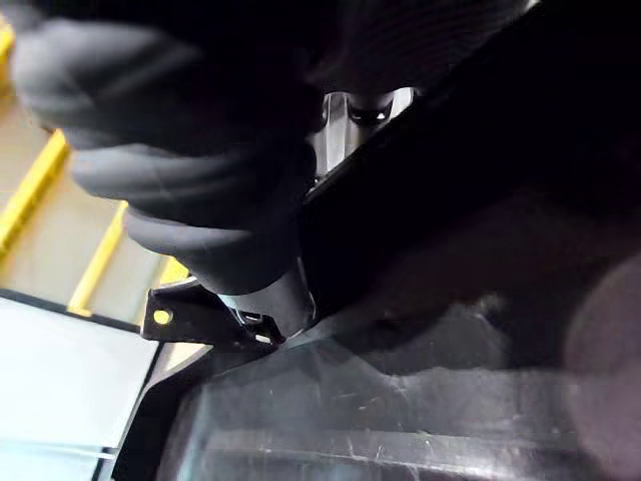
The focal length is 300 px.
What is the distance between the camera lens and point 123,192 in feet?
0.204

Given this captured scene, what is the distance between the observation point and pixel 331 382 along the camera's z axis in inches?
5.16

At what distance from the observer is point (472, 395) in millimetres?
93

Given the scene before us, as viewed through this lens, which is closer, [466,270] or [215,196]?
[215,196]

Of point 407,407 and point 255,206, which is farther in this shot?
point 407,407

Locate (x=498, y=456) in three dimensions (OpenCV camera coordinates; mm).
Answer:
(50, 56, 83)

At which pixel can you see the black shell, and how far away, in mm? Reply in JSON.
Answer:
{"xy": [502, 181], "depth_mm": 101}

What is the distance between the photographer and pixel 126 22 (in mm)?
53

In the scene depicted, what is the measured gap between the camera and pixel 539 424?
3.09 inches

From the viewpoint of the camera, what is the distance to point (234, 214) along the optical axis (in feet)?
0.223

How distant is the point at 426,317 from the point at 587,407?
0.156ft

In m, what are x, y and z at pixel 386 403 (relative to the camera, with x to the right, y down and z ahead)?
(0.027, 0.056, 0.111)

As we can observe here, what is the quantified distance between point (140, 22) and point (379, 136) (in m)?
0.067

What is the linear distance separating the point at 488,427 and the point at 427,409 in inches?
0.74

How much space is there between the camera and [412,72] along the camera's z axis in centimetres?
11.6

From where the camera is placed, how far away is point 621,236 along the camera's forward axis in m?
0.084

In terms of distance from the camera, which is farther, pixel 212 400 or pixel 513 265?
pixel 212 400

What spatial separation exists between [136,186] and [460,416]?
0.350ft
